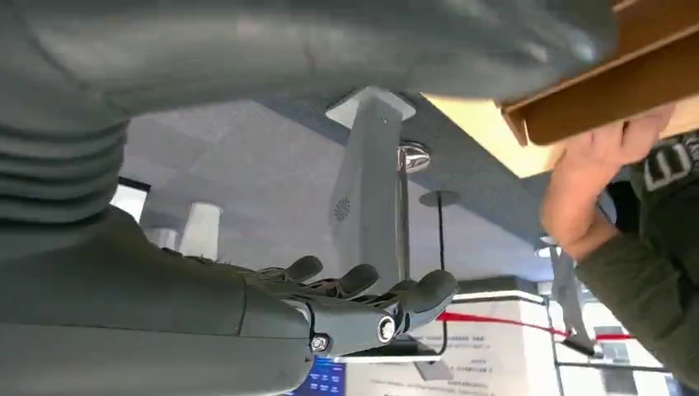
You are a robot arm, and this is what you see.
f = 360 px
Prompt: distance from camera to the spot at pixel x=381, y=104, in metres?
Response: Depth: 1.49 m.

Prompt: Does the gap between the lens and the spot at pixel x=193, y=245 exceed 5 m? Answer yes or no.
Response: no

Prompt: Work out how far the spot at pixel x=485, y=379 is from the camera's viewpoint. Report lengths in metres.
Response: The camera is 4.54 m from the spot at pixel x=485, y=379.

